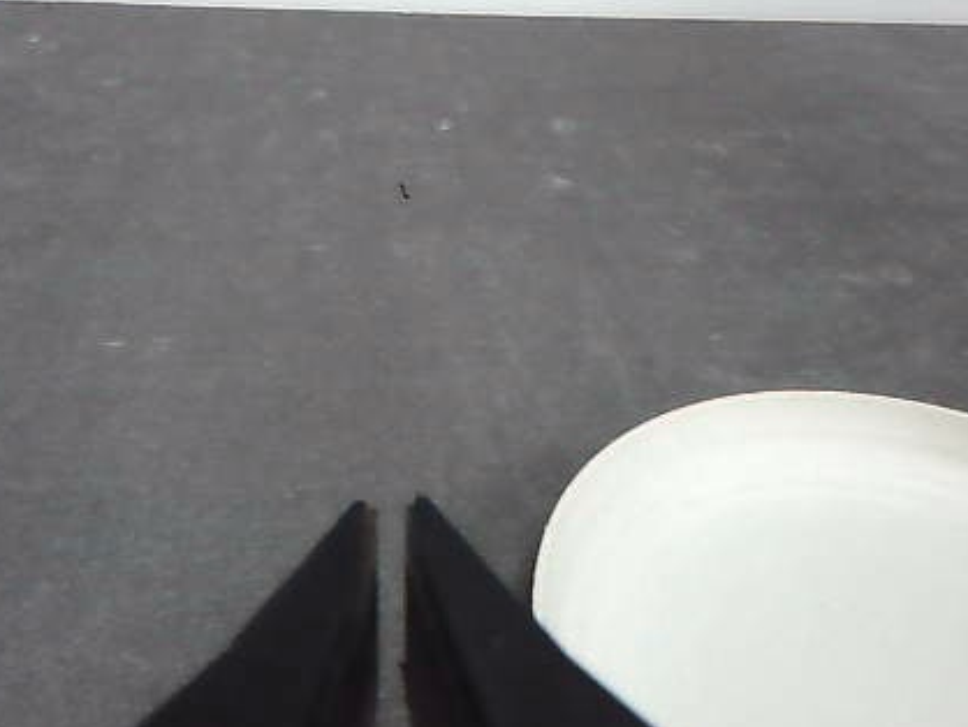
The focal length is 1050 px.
Distance from the fingertips to the white plate located at <841, 614>: 8 inches.
